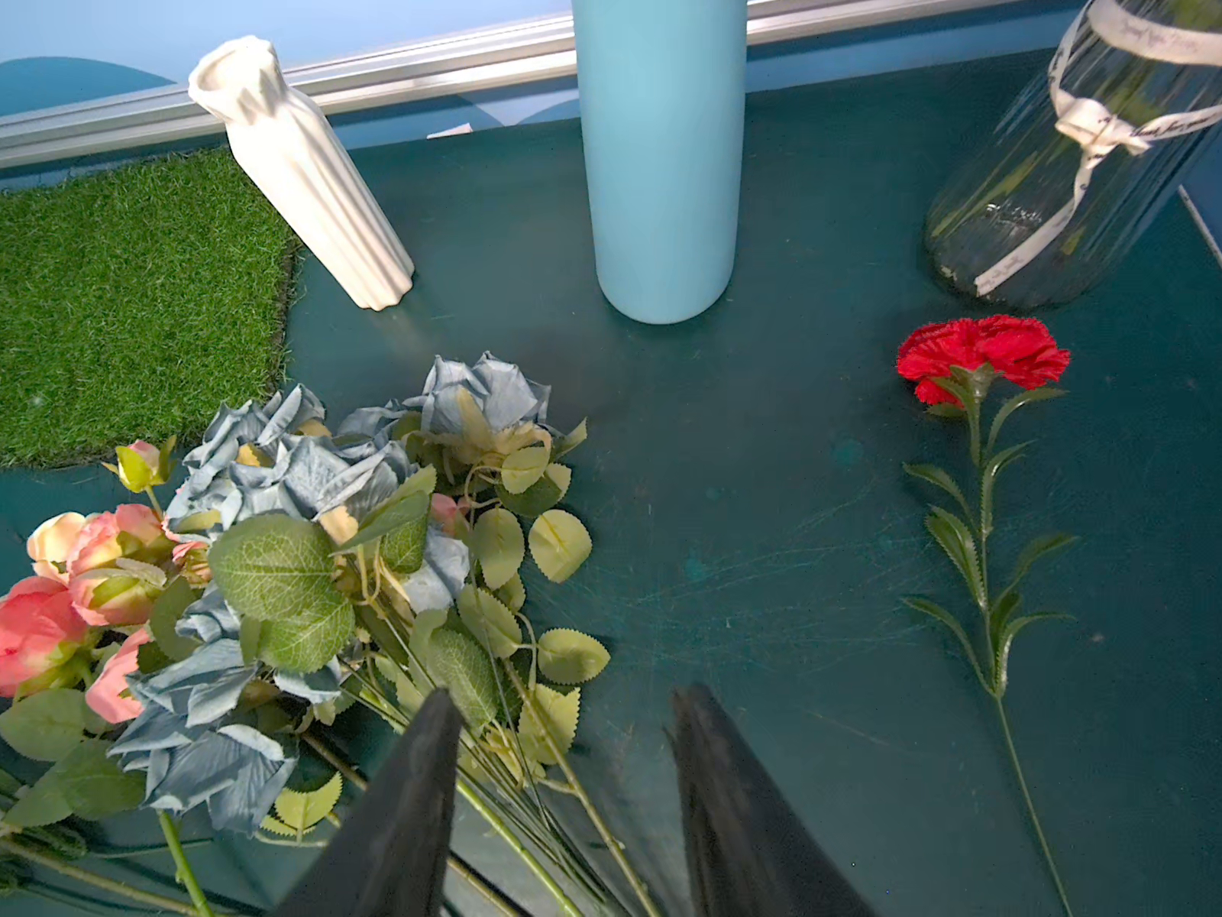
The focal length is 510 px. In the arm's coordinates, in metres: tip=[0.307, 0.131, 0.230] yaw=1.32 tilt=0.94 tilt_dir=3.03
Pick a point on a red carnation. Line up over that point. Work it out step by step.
Red carnation: pixel (1007, 341)
Where the gripper would land: (630, 715)
Error right in the image: about 0.215 m
Error up in the image: about 0.168 m
Image right, in the arm's axes = (cos(yaw), sin(yaw)) = (cos(1.32), sin(1.32)) = (0.248, 0.969)
Image up, in the arm's axes = (-sin(yaw), cos(yaw)) = (-0.969, 0.248)
Move = error right * image right + error up * image up = 0.215 * (0.248, 0.969) + 0.168 * (-0.969, 0.248) = (-0.109, 0.250) m
Goal = tip + move = (0.307, 0.131) + (-0.109, 0.250) = (0.198, 0.381) m
Distance to move = sqrt((-0.109)^2 + 0.250^2) = 0.273 m
Lined up already (within 0.02 m)? 0.273 >= 0.02, so no
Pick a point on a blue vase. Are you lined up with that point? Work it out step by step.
Blue vase: pixel (660, 52)
Where the gripper would land: (630, 715)
Error right in the image: about 0.039 m
Error up in the image: about 0.238 m
Image right, in the arm's axes = (cos(yaw), sin(yaw)) = (cos(1.32), sin(1.32)) = (0.248, 0.969)
Image up, in the arm's axes = (-sin(yaw), cos(yaw)) = (-0.969, 0.248)
Move = error right * image right + error up * image up = 0.039 * (0.248, 0.969) + 0.238 * (-0.969, 0.248) = (-0.221, 0.097) m
Goal = tip + move = (0.307, 0.131) + (-0.221, 0.097) = (0.086, 0.228) m
Distance to move = sqrt((-0.221)^2 + 0.097^2) = 0.241 m
Lined up (within 0.02 m)? 0.241 >= 0.02, so no
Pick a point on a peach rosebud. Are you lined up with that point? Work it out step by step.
Peach rosebud: pixel (29, 632)
Where the gripper would land: (630, 715)
Error right in the image: about -0.379 m
Error up in the image: about 0.041 m
Image right, in the arm's axes = (cos(yaw), sin(yaw)) = (cos(1.32), sin(1.32)) = (0.248, 0.969)
Image up, in the arm's axes = (-sin(yaw), cos(yaw)) = (-0.969, 0.248)
Move = error right * image right + error up * image up = -0.379 * (0.248, 0.969) + 0.041 * (-0.969, 0.248) = (-0.134, -0.357) m
Goal = tip + move = (0.307, 0.131) + (-0.134, -0.357) = (0.173, -0.226) m
Distance to move = sqrt((-0.134)^2 + (-0.357)^2) = 0.381 m
Lined up (within 0.02 m)? 0.381 >= 0.02, so no
